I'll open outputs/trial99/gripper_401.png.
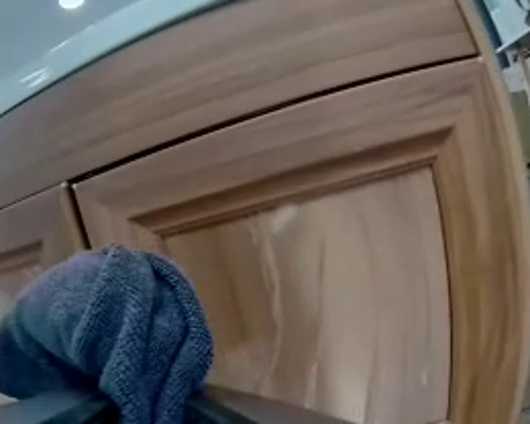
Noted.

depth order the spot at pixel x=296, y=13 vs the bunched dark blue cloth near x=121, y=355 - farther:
the spot at pixel x=296, y=13
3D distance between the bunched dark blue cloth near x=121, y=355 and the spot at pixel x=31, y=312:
3.6 centimetres
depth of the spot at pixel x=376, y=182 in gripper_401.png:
18.6 centimetres
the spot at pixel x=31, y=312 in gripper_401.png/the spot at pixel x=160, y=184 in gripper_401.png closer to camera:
the spot at pixel x=31, y=312 in gripper_401.png
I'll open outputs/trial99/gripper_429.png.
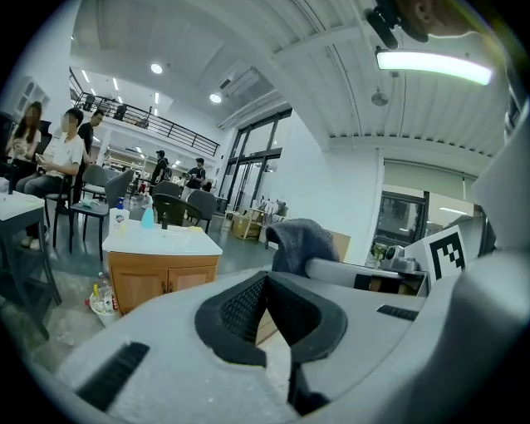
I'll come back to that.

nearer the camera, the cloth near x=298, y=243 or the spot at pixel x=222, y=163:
the cloth near x=298, y=243
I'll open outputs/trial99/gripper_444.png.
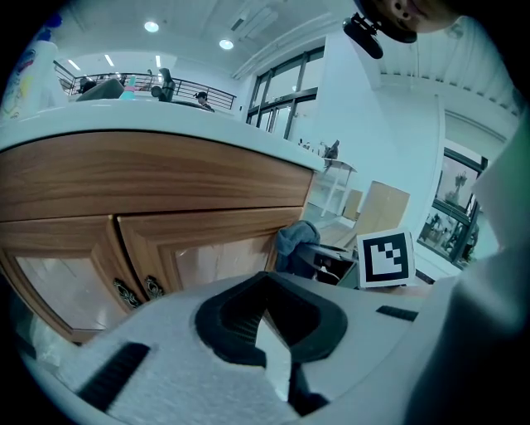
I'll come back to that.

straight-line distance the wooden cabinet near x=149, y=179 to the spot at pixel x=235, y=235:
12.4 centimetres
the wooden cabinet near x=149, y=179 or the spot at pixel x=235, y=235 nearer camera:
the wooden cabinet near x=149, y=179
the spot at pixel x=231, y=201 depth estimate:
14.6 centimetres
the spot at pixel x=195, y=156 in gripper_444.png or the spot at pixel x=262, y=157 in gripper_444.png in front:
the spot at pixel x=195, y=156 in gripper_444.png
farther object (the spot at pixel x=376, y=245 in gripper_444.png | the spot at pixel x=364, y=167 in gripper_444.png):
the spot at pixel x=364, y=167 in gripper_444.png
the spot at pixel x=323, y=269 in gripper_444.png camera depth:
17.9 centimetres
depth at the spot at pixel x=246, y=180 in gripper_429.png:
462.6 centimetres
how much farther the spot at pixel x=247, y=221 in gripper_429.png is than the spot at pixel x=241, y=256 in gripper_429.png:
97.8 centimetres
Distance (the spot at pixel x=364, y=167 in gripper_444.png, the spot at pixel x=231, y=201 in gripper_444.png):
235.5 centimetres
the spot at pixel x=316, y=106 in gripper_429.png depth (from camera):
158.6 centimetres
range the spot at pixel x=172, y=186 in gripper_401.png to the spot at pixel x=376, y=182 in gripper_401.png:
12.0 centimetres
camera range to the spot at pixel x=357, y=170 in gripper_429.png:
199.7 centimetres
